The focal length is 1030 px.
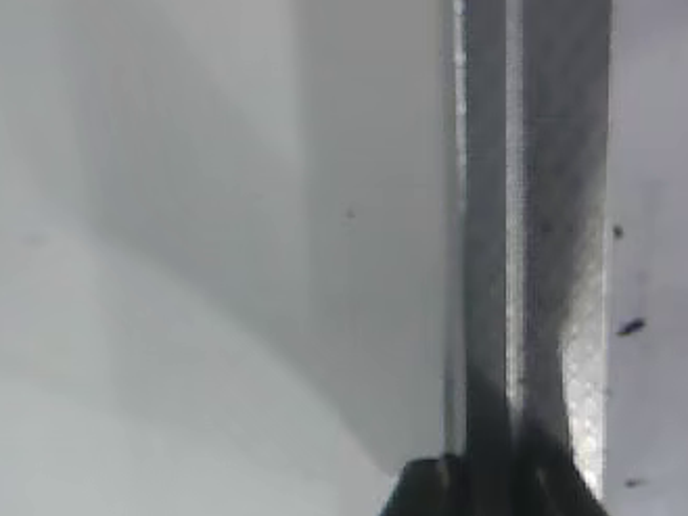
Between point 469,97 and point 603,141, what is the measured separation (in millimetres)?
15

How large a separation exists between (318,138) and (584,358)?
39mm

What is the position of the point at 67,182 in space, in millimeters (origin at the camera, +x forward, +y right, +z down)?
(114, -29, -8)

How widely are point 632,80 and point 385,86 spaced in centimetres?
2.6

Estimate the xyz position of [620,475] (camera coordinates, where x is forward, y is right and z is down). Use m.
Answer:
(0.123, 0.034, 0.027)

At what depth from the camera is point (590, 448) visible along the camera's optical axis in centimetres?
12.1

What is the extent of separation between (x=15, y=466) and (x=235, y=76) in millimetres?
54

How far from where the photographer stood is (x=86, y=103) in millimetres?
111

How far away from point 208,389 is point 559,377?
0.041 meters

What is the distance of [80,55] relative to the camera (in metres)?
0.109

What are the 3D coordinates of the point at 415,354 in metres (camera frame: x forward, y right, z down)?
(0.121, 0.008, 0.011)

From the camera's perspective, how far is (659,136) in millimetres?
107

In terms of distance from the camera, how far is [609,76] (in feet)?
0.347

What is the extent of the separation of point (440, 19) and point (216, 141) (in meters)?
0.027

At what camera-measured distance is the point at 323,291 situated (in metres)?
0.118

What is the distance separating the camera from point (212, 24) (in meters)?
0.108

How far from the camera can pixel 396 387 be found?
0.402 ft

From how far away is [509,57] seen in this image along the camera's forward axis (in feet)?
0.348
